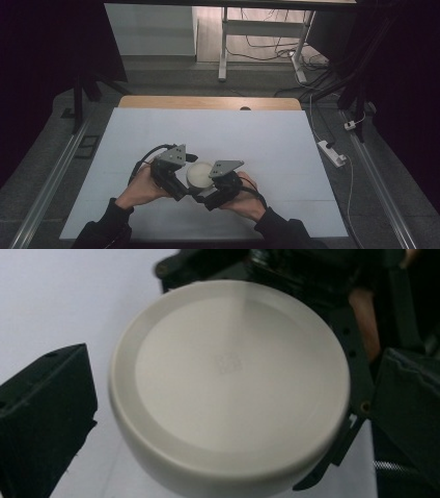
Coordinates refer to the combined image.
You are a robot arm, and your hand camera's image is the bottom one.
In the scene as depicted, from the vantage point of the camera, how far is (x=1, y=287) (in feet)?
1.028

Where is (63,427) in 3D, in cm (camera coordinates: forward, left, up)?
(7.4, 4.1, -1.4)

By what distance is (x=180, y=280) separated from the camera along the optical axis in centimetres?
15.6

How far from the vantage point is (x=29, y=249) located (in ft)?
1.145

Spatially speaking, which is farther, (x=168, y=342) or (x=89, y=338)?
(x=89, y=338)

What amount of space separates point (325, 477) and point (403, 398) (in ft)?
0.547

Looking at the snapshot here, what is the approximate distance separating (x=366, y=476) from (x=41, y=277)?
1.258 ft

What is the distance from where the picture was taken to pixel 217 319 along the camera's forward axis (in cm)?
9.5

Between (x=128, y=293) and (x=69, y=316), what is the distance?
66mm

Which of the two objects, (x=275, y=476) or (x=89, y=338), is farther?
(x=89, y=338)

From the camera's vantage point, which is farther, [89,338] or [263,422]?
[89,338]

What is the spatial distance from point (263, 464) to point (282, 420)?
1.3 centimetres

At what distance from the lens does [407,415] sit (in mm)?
71

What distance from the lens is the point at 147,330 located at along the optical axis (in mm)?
93

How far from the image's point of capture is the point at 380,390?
0.081m

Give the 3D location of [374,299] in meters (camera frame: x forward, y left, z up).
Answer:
(0.152, -0.082, 0.039)

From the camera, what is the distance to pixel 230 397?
0.271ft
